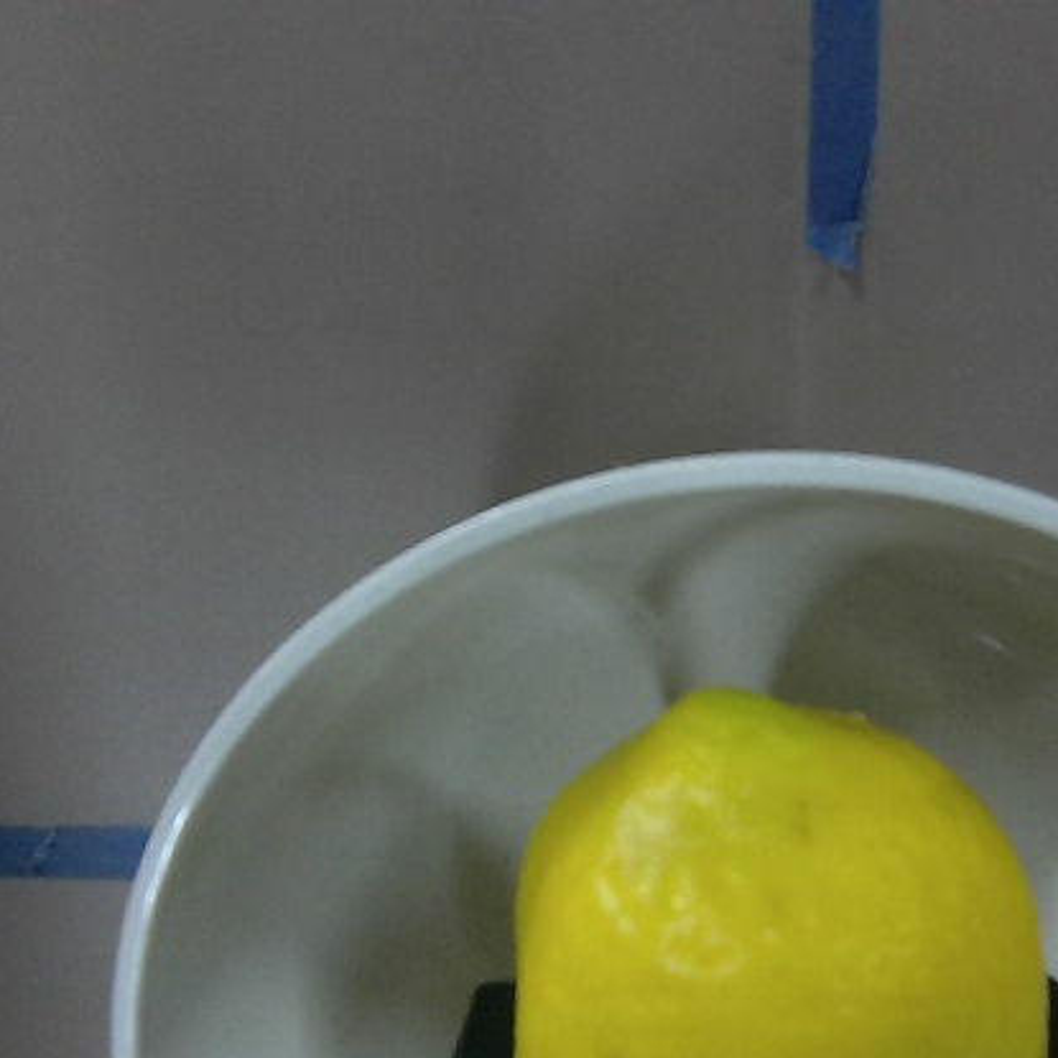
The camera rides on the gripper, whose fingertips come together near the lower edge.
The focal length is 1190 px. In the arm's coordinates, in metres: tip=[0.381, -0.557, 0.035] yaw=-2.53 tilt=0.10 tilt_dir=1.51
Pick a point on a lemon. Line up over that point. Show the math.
Lemon: at (781, 967)
Going straight down, the gripper lands at: (762, 1038)
Offset right in the picture: about 0.002 m
Offset up in the picture: about 0.024 m
Picture right, in the arm's axes = (cos(yaw), sin(yaw)) = (cos(-2.53), sin(-2.53)) = (-0.819, -0.574)
Picture up, in the arm's axes = (-sin(yaw), cos(yaw)) = (0.574, -0.819)
Move = offset right * picture right + offset up * picture up = 0.002 * (-0.819, -0.574) + 0.024 * (0.574, -0.819) = (0.012, -0.021) m
Target = tip + move = (0.381, -0.557) + (0.012, -0.021) = (0.393, -0.578) m
Length of the move = sqrt(0.012^2 + (-0.021)^2) = 0.024 m
Lined up before moving (within 0.02 m)? 0.024 >= 0.02, so no
